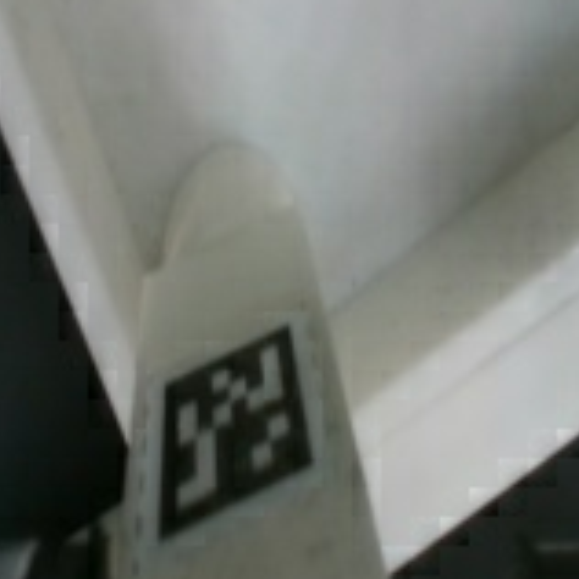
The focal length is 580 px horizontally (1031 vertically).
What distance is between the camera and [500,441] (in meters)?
0.13

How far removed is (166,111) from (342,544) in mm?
81

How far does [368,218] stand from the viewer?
0.14 m

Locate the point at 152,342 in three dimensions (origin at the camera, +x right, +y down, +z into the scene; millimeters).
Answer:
(-23, 5, 97)

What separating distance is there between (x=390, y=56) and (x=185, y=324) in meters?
0.06

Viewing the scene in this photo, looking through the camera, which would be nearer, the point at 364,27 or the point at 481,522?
the point at 364,27

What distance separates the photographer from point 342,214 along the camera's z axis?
141 millimetres

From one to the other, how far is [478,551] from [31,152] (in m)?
0.14

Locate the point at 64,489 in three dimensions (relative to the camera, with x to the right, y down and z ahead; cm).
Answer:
(-5.9, 2.9, 15.1)

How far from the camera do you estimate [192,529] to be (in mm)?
72

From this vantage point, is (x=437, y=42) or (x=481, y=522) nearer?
(x=437, y=42)

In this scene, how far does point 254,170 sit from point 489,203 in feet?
0.19

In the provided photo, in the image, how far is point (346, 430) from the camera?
77 mm

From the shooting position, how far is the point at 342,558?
0.07 metres

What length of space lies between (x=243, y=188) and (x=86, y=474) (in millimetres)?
66

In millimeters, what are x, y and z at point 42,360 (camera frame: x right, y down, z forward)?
(-61, 10, 141)

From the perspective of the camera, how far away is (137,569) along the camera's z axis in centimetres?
7.1

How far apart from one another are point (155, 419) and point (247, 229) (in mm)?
32

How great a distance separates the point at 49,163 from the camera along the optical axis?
101mm

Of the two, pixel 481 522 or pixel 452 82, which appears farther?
pixel 481 522

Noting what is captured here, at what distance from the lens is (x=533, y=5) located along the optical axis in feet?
0.44
